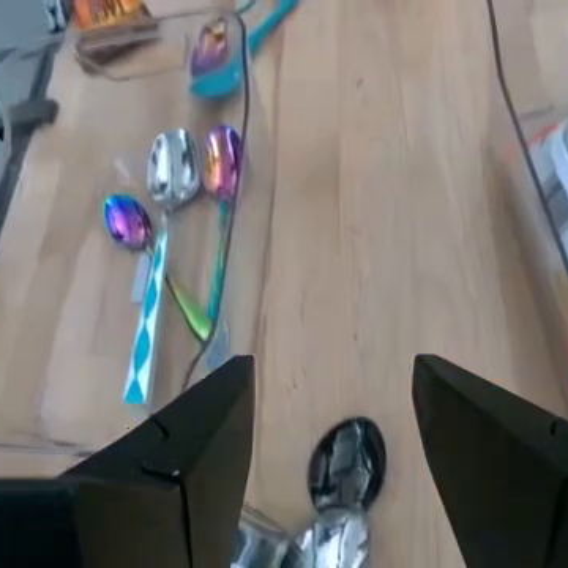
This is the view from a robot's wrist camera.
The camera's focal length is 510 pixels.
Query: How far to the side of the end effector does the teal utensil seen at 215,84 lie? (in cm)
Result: About 6.6 cm to the left.
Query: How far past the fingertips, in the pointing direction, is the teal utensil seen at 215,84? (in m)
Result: About 0.352 m.
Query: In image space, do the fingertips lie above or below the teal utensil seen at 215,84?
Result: The fingertips appear below the teal utensil seen at 215,84 in the image.
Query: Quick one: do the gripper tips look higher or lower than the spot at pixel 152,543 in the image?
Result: The gripper tips are higher in the image.
